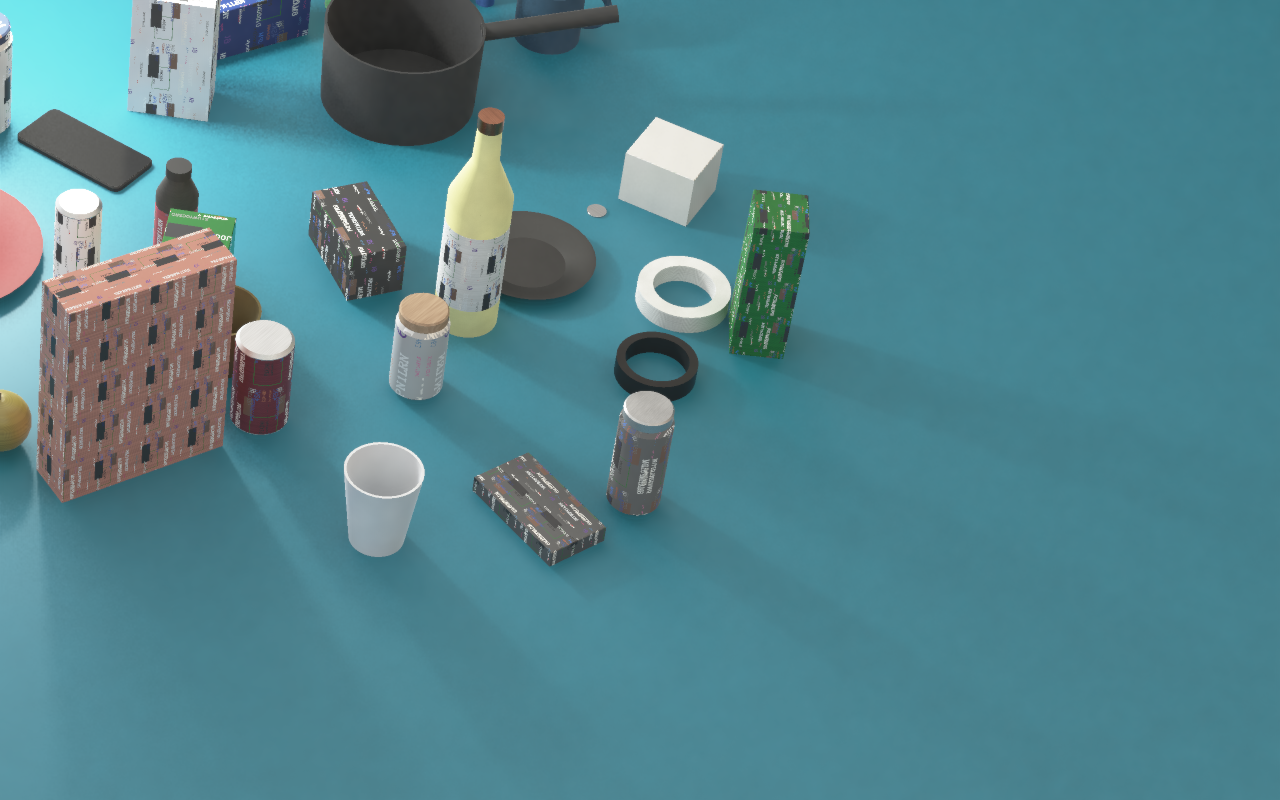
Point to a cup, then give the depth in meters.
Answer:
[381, 496], 3.973 meters

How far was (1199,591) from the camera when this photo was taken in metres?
4.182

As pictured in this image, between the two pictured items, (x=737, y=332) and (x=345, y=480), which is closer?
(x=345, y=480)

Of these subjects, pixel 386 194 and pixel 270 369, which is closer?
pixel 270 369

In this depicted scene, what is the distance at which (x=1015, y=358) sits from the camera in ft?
14.560

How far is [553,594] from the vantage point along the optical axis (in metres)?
4.043

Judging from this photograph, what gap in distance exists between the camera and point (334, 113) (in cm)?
459.3

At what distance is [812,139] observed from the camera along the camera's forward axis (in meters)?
4.700

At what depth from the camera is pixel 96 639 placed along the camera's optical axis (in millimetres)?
3905

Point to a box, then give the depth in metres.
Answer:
(539, 509), 4.106 metres

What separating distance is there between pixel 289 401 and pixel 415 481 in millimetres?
220

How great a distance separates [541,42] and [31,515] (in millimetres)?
1070

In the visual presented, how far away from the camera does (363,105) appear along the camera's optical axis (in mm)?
4548

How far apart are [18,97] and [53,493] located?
69.7 centimetres

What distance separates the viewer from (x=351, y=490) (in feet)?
13.081

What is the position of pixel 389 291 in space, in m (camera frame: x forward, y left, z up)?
(4.373, 0.296, 0.128)

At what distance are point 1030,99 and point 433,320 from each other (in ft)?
3.394

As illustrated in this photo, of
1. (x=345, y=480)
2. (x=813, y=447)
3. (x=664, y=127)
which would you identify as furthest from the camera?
(x=664, y=127)

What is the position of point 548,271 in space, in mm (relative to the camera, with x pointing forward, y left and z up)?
(4436, 110, 154)
